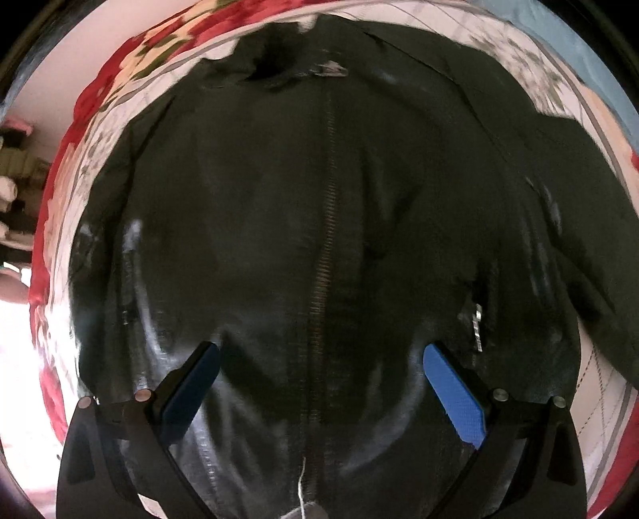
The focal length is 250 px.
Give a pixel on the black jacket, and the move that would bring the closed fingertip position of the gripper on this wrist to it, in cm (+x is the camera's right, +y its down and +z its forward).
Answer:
(319, 223), offset (-0.1, -6.2, 0.7)

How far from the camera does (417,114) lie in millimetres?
136

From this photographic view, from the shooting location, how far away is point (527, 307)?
10.9cm

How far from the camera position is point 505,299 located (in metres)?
0.115

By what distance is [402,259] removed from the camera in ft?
0.426

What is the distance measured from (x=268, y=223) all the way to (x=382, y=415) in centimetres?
13.3

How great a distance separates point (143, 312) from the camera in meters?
0.158

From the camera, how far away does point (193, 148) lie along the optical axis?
169 mm

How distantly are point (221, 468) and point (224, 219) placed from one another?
7.40 inches

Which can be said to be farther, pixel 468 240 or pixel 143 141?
pixel 143 141

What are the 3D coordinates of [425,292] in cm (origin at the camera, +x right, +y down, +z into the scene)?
(5.7, 1.2, 12.5)

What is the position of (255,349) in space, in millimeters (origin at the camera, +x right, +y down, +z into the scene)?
(-40, 47, 135)

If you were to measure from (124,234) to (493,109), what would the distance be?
13.51 inches

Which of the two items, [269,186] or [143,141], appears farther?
[143,141]

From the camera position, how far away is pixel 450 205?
0.127 meters

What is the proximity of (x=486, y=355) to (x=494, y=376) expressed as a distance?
1.6cm

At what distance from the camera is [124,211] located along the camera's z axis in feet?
0.600

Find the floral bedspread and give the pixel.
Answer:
(100, 107)
